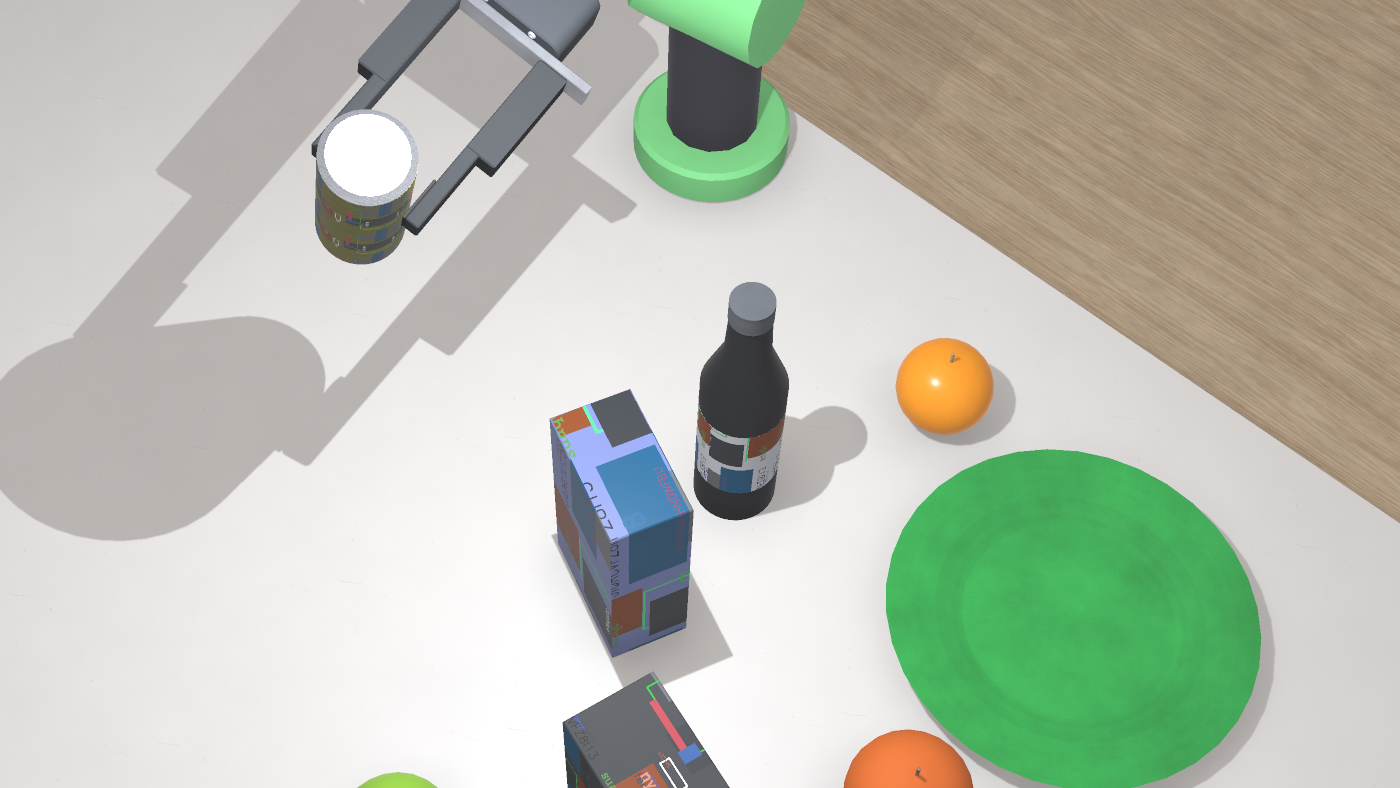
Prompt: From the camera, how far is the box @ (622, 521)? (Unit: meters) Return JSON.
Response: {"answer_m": 1.10}

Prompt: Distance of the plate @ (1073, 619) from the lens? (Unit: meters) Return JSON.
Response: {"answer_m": 1.26}

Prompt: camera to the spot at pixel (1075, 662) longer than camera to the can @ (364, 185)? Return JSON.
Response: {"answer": true}

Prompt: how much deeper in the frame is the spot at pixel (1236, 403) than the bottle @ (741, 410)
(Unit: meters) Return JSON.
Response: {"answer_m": 1.07}

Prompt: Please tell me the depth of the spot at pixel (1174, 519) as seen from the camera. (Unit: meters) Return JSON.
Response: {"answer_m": 1.30}

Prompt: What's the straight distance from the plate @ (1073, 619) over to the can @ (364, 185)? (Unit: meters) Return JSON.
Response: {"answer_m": 0.61}

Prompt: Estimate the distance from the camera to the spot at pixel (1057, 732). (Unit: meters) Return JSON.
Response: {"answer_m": 1.21}

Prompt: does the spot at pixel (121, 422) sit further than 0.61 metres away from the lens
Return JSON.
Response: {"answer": true}

